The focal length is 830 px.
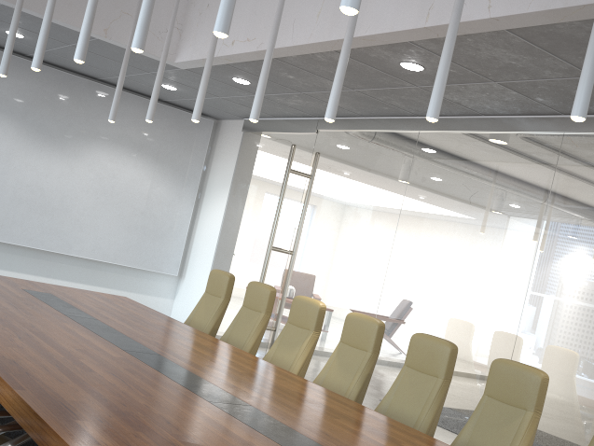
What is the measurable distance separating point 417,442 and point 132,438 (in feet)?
5.80

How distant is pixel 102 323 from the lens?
633 cm

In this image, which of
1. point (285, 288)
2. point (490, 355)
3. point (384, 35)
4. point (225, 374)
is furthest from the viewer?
point (285, 288)

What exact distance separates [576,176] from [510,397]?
2.86 m

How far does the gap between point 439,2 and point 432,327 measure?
3.57 m

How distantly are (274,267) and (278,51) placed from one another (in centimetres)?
388

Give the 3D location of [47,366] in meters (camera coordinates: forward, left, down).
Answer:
(4.29, 1.27, 0.73)

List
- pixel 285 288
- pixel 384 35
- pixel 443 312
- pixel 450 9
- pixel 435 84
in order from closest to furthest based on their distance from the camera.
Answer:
pixel 435 84
pixel 450 9
pixel 384 35
pixel 443 312
pixel 285 288

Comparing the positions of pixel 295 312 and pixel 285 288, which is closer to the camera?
pixel 295 312

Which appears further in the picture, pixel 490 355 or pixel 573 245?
pixel 490 355

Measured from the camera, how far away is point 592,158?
7010mm

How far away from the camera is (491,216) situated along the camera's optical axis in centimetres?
784

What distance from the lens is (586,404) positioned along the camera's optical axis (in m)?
6.52

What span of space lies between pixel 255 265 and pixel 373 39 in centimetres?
536

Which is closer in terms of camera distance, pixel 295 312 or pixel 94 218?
pixel 295 312

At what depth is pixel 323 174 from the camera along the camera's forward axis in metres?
10.4

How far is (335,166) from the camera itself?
10.2 metres

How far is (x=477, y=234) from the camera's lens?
7940 mm

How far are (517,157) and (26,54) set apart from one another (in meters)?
6.98

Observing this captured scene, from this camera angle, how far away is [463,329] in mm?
7819

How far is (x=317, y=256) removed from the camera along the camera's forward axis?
10114 millimetres

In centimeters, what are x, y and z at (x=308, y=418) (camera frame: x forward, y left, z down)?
(442, -6, 105)

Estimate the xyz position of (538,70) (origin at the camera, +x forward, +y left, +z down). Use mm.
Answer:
(6175, -1818, -1148)
